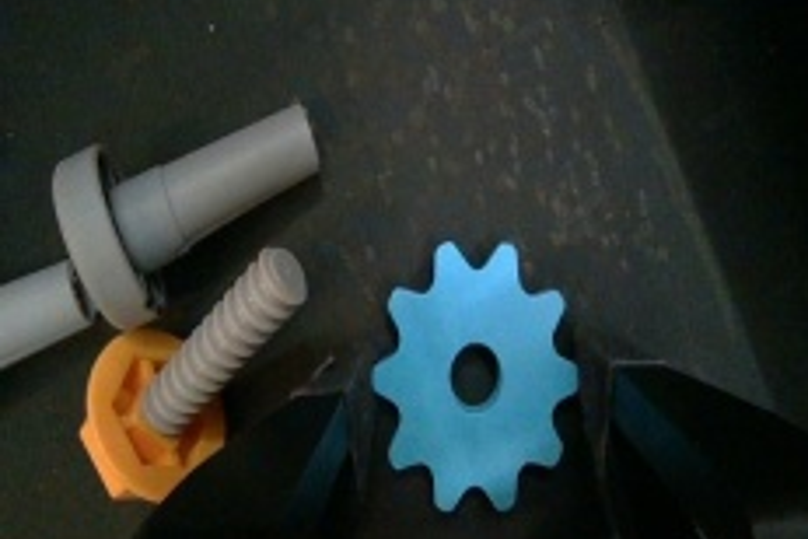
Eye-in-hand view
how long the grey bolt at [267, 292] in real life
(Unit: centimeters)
4 cm

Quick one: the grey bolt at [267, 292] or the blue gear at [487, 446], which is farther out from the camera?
the blue gear

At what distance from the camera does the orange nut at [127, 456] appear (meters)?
0.12 m

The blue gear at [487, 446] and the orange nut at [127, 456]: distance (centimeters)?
8 cm

